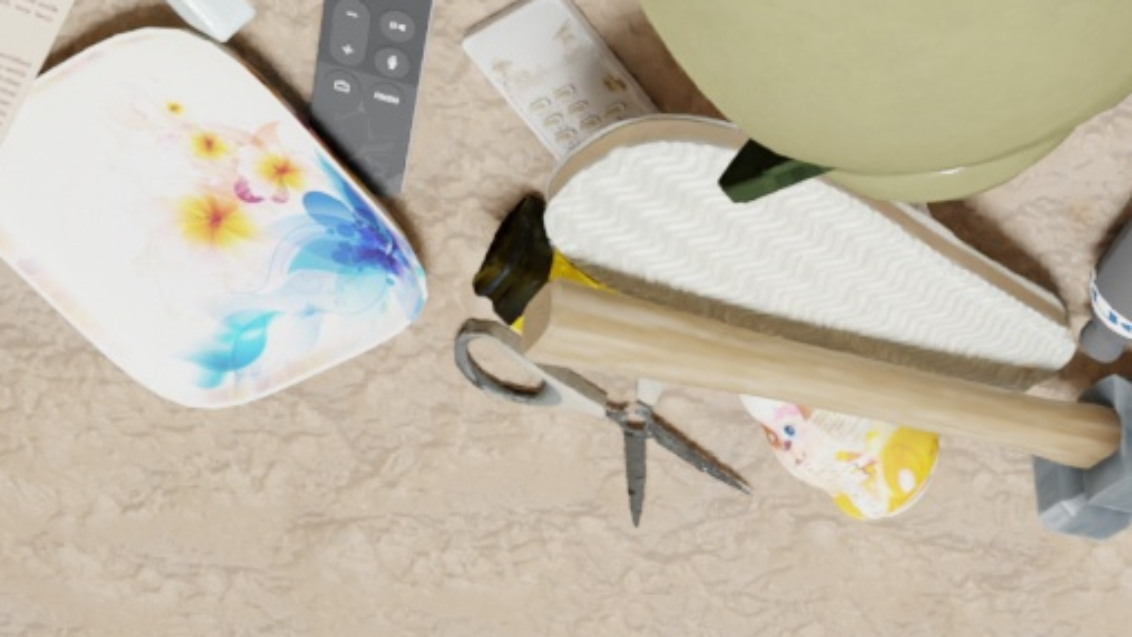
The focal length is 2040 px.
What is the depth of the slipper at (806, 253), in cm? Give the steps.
Edges: (543, 190), (1070, 330)
Actual size parallel to the image plane ≈ 22.9 cm
Size in pixels = √((1070 − 543)² + (330 − 190)²) = 545 px
Depth = focal length × actual size ÷ size in pixels = 2040 × 22.9 ÷ 545 = 85.7 cm
